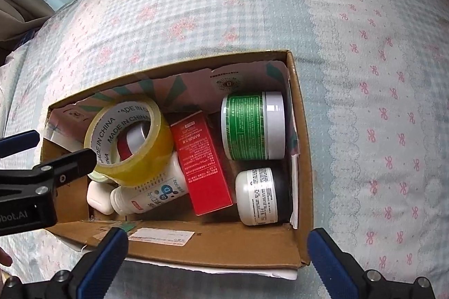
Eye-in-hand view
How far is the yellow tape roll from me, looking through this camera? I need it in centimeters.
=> ~22.3 cm.
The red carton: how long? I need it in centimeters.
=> ~10.3 cm.
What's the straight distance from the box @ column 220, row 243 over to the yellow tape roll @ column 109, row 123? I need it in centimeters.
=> ~18.2 cm.
